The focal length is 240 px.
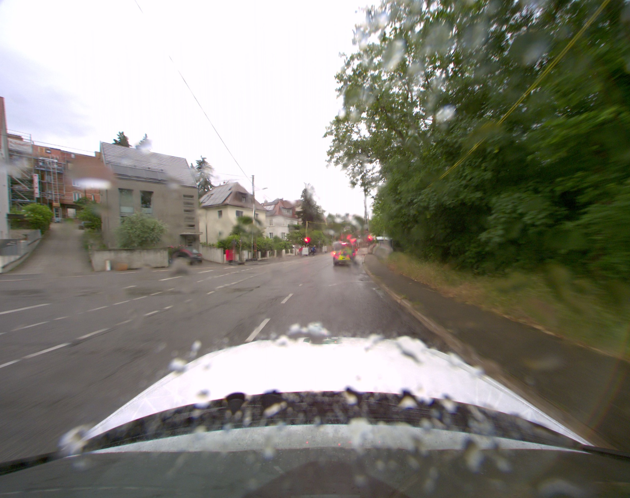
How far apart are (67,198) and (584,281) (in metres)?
68.7

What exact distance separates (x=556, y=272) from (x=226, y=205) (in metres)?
36.7

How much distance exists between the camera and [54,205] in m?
42.0

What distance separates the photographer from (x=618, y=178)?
14.2ft

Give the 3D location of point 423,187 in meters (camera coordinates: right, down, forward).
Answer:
(3.94, -2.27, 8.97)

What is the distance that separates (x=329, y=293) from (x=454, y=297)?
146 inches

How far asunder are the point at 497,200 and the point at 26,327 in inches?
419

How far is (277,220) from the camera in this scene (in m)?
53.5

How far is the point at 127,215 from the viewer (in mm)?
20040

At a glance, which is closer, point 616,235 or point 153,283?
point 616,235

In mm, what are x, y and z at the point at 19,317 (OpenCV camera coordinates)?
(-7076, 1634, 5559)

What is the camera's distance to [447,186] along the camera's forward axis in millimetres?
7246

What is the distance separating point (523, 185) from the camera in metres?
6.39

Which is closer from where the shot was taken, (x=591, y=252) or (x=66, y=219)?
(x=591, y=252)

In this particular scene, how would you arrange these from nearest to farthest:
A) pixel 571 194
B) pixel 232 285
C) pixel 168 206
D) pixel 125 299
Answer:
pixel 571 194 → pixel 125 299 → pixel 232 285 → pixel 168 206

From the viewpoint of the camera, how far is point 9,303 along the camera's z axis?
7062 millimetres

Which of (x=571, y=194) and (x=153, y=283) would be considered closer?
(x=571, y=194)

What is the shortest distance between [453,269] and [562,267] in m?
5.97

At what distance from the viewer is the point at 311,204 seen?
6314 centimetres

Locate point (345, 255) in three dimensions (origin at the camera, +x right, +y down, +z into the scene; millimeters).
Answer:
(2144, 643, 19690)

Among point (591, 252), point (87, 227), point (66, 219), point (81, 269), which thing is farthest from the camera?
point (66, 219)

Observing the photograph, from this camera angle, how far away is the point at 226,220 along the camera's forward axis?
36003 millimetres

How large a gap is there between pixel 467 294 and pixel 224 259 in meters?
20.5
